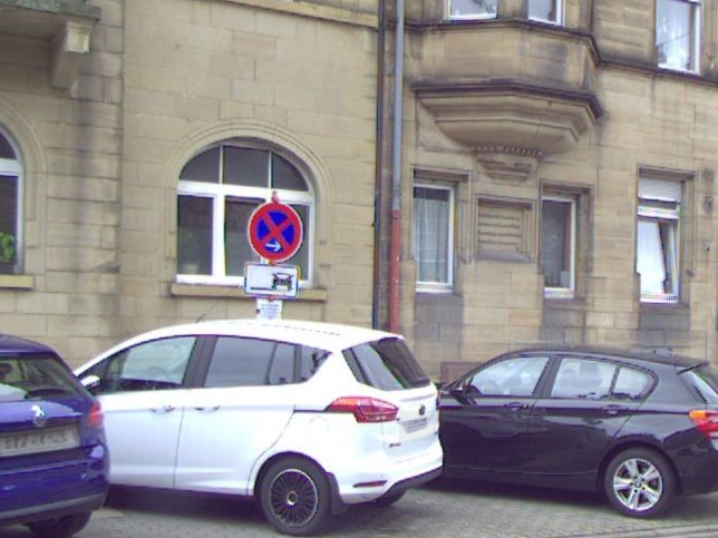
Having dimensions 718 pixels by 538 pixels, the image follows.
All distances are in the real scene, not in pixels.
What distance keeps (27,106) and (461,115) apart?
6.00 meters

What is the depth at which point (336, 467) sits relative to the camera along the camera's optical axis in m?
8.24

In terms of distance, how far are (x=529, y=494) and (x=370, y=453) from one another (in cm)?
247

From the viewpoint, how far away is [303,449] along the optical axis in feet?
27.2

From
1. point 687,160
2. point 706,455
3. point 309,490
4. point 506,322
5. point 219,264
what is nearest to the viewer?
point 309,490

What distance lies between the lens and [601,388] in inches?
392

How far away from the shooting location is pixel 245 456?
8.52 m

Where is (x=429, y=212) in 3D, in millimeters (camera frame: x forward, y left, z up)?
(16390, -1073, 808)

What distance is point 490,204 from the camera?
16.7 meters

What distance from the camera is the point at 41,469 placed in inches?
280

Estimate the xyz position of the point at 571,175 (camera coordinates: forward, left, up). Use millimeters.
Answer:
(17246, -3369, 1408)

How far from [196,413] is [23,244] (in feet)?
16.9

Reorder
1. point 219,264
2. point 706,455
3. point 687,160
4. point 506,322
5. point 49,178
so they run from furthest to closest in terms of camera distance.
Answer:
point 687,160
point 506,322
point 219,264
point 49,178
point 706,455

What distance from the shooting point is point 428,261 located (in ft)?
53.7

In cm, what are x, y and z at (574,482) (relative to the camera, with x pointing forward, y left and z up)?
(1057, -213, -202)

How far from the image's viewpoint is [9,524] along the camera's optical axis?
8.26m

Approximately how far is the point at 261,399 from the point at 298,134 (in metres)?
7.08

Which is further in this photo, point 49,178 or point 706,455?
point 49,178

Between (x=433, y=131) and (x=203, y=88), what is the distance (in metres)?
3.49

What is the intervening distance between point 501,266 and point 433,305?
4.29 feet

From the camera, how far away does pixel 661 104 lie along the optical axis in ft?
59.4

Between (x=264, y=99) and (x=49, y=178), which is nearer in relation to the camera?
(x=49, y=178)

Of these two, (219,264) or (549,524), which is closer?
(549,524)
